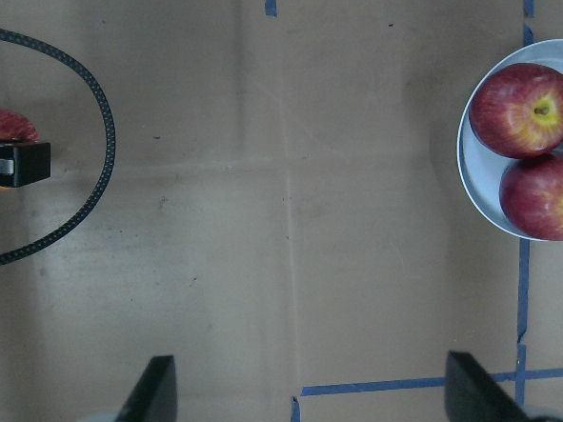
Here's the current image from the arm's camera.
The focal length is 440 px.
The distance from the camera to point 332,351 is four hundred fifty-five millimetres.
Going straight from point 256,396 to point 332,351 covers ninety-three millimetres.
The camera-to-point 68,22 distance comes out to three hundred ninety millimetres.
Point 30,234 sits four hundred twenty-two millimetres from the camera.
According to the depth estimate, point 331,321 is four hundred forty-nine millimetres from the camera.
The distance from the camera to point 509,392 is four hundred seventy millimetres.
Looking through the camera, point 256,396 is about four hundred sixty-one millimetres away.
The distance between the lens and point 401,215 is four hundred thirty-two millimetres.
